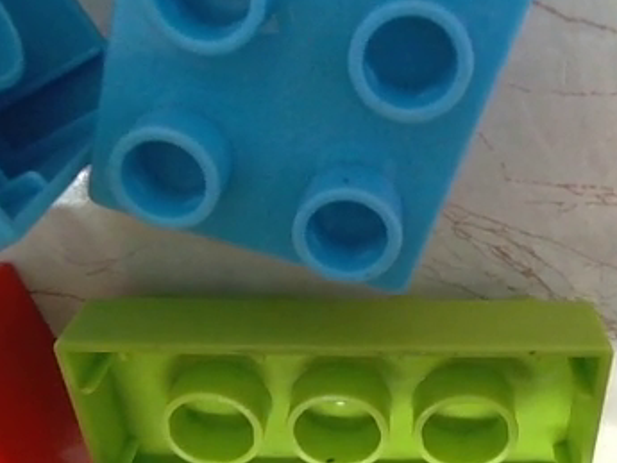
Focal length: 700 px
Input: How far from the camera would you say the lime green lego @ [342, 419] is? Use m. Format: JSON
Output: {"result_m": 0.09}
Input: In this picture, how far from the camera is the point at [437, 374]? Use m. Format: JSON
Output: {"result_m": 0.09}
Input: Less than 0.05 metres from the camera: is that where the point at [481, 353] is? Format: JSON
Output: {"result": false}
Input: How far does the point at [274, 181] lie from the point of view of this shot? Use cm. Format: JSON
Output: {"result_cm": 6}
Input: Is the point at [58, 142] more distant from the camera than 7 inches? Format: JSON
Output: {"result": false}
